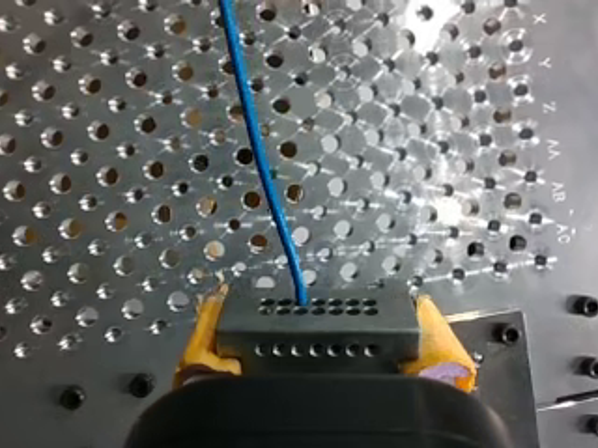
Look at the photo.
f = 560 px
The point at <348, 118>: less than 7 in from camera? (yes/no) no
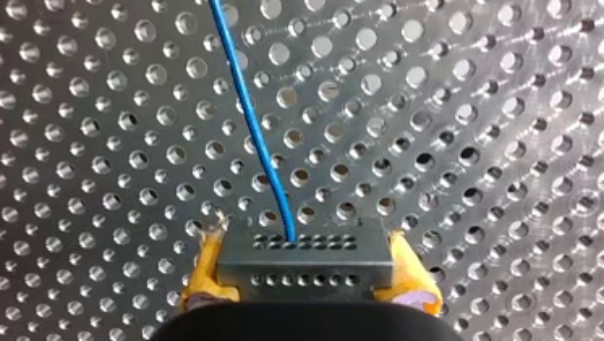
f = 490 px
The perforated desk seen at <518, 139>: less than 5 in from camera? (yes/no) no
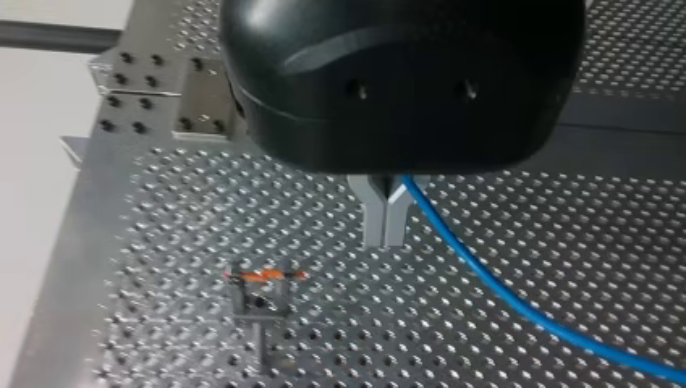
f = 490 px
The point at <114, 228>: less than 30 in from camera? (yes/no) yes
